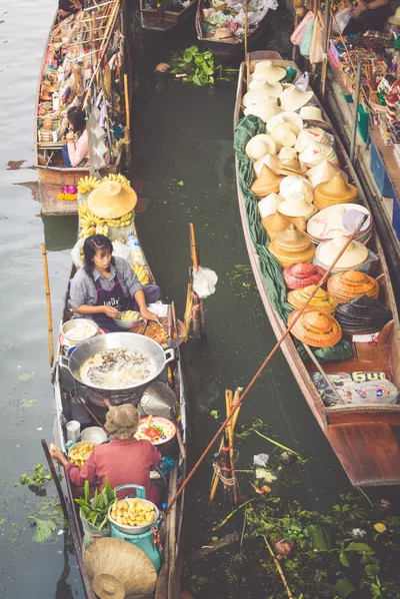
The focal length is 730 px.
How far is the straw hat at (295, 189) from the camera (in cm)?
755.1
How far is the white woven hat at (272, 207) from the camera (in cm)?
746.9
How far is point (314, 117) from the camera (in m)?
8.961
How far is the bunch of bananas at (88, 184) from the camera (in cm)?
762.5
